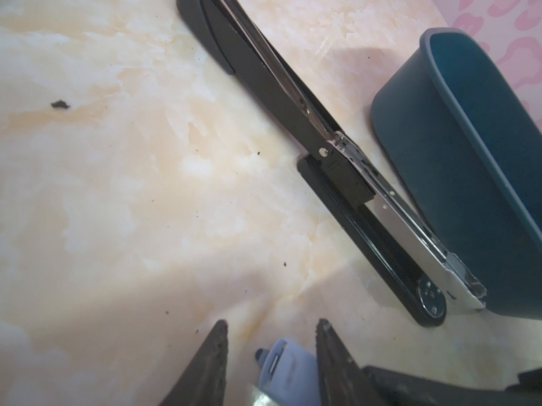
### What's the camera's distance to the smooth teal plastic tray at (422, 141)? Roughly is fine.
Roughly 7 in.

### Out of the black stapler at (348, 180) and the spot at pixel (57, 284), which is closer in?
The spot at pixel (57, 284).

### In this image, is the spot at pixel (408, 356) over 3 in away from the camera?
Yes.

